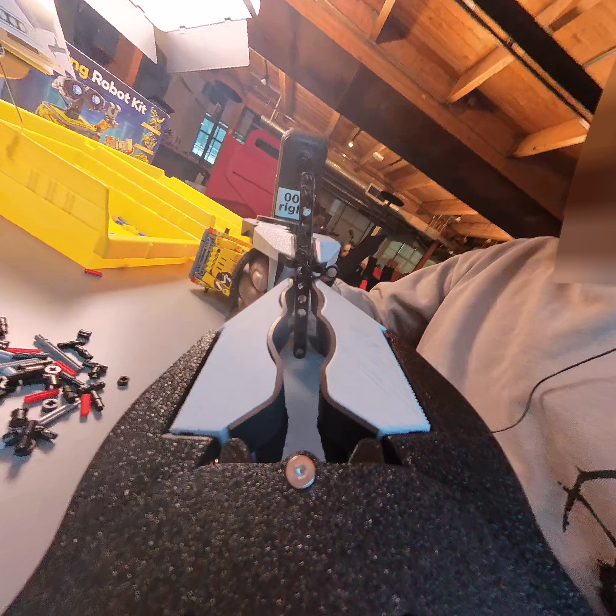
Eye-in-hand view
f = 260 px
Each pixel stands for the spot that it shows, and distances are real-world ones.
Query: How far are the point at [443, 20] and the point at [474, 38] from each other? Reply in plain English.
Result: roughly 15.2 in
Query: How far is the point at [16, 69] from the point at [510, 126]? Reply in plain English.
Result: Roughly 198.4 in in a straight line.
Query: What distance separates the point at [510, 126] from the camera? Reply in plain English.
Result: Maybe 139.8 in.
